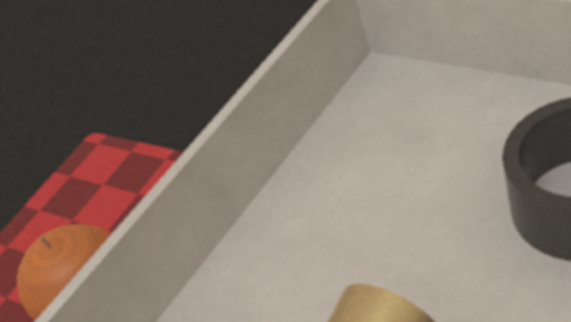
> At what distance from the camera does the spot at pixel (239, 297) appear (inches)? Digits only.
20.9
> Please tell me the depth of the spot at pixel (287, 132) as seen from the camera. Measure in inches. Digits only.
24.0
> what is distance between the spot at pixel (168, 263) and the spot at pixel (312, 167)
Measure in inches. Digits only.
5.2
